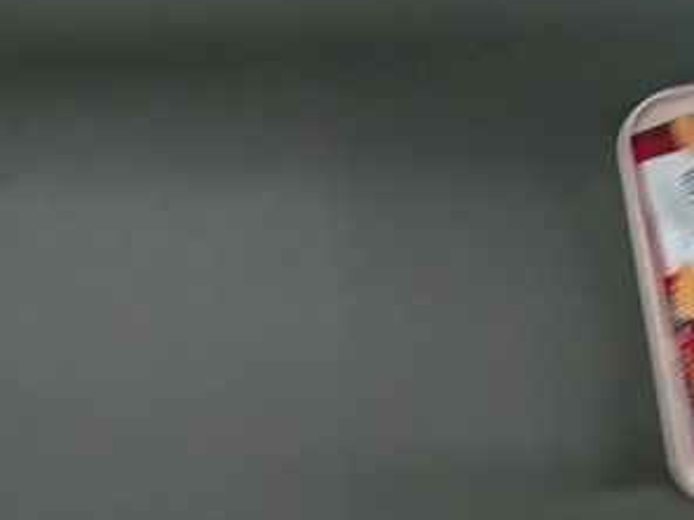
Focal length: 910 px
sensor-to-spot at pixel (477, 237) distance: 0.611 m
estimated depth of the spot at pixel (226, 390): 0.602 m
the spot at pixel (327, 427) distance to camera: 0.604 m
